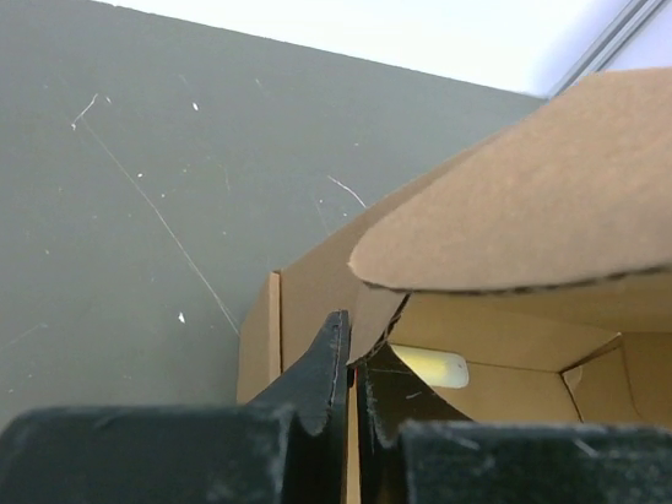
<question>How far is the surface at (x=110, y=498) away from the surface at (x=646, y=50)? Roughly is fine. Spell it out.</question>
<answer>Eight hundred twenty-three millimetres.</answer>
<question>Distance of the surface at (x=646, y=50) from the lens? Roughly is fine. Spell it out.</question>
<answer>Six hundred fifty-four millimetres.</answer>
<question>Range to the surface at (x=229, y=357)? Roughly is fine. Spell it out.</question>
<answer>Two hundred sixty-seven millimetres.</answer>
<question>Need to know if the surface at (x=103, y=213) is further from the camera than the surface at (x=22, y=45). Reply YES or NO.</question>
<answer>NO.</answer>
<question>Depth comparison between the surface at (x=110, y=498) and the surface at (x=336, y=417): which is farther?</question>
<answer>The surface at (x=336, y=417).</answer>
